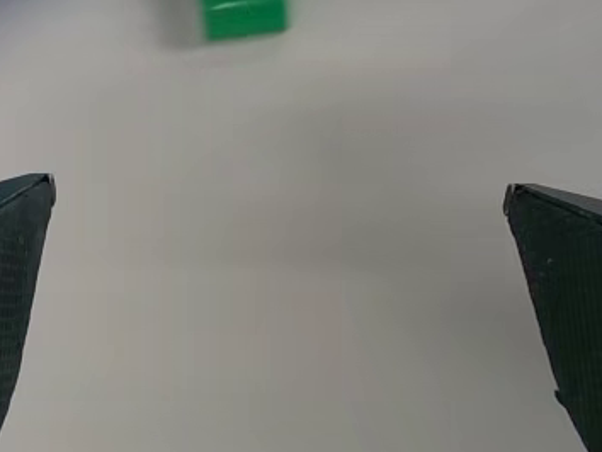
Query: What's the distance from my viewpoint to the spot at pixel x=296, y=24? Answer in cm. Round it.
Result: 25
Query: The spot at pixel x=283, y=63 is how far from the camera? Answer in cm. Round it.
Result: 24
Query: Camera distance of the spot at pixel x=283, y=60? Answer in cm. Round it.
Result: 24
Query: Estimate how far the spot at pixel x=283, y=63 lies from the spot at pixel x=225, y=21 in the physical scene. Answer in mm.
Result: 26
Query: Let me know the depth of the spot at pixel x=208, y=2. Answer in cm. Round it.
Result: 23
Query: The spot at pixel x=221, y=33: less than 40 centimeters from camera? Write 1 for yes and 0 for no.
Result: 1
